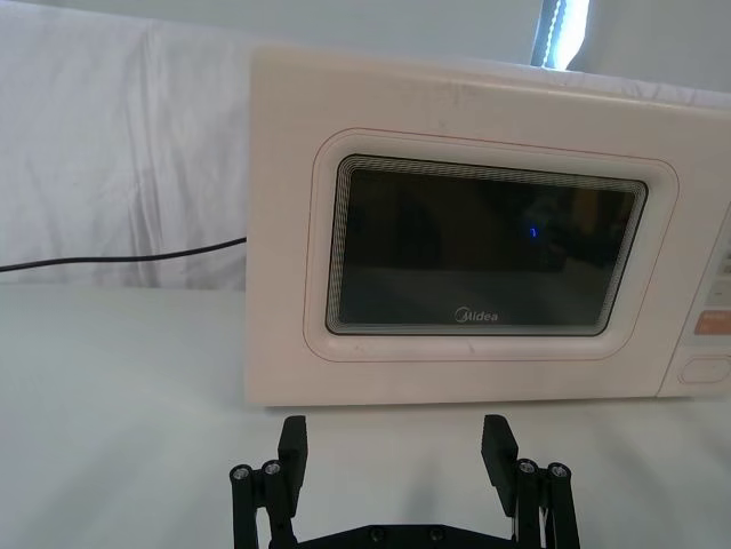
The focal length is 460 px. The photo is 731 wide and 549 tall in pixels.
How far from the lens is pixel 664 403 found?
40.8cm

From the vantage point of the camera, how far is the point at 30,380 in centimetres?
37.0

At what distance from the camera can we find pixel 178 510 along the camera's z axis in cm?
26.5

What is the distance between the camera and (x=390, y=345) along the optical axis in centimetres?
33.3

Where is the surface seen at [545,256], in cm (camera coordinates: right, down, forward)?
(13.0, -1.3, 33.4)

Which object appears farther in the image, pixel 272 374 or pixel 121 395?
pixel 121 395

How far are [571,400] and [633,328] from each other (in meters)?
0.083

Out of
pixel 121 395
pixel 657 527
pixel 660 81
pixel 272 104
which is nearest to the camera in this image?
pixel 272 104

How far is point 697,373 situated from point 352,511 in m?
0.329

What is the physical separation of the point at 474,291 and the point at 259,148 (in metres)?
0.180

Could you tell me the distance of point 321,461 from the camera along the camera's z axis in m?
0.308

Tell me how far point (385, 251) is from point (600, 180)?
0.517 feet

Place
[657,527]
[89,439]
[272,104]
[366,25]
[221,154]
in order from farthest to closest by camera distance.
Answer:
[366,25]
[221,154]
[89,439]
[657,527]
[272,104]

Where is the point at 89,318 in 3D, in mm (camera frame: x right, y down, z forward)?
(-296, 47, 476)

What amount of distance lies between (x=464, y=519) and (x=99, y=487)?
0.736ft

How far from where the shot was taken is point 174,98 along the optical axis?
0.546 m

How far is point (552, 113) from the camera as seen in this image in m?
0.284

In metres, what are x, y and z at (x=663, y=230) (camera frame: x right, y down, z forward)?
(0.218, -0.032, 0.333)

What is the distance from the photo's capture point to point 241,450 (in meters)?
0.315

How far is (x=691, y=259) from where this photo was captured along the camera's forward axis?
1.138ft

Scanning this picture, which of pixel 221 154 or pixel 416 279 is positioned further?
pixel 221 154

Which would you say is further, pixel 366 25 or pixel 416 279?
pixel 366 25

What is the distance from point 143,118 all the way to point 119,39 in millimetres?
88
